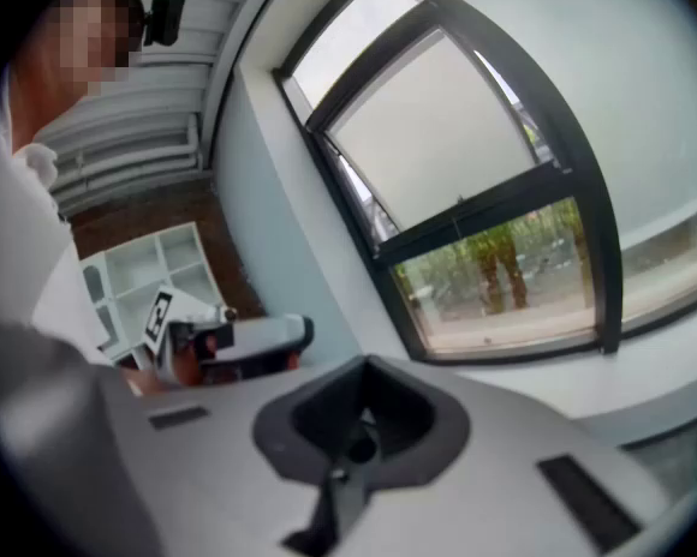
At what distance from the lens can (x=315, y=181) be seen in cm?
83.7

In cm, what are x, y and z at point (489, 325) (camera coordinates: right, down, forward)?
(78.4, 27.9, 83.0)

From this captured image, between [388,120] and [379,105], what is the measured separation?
0.096 meters

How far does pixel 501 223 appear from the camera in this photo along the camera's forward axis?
1.542 ft

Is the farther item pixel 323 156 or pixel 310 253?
pixel 323 156

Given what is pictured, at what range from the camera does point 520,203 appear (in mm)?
395

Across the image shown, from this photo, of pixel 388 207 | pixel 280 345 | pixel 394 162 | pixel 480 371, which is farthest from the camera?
pixel 388 207

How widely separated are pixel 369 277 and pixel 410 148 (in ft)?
2.275

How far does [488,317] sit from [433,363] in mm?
400

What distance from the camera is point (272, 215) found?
2.802 ft

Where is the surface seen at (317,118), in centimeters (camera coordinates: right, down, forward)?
(-17.6, -82.2, 73.7)

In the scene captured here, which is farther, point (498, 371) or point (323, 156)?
point (323, 156)

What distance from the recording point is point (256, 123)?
69.3 cm

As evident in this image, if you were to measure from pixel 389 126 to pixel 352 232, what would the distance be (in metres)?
0.577

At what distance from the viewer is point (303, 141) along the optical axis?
0.853 meters

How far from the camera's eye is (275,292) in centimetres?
121.5

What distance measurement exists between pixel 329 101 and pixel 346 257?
30.86 inches

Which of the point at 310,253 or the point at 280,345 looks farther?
the point at 310,253

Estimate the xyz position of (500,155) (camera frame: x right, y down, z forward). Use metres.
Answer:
(0.671, -0.549, 0.540)

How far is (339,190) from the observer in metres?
0.855

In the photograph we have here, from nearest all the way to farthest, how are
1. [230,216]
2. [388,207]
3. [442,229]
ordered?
[442,229], [388,207], [230,216]

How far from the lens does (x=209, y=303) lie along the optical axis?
1.233 metres

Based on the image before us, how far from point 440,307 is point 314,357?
88.3cm
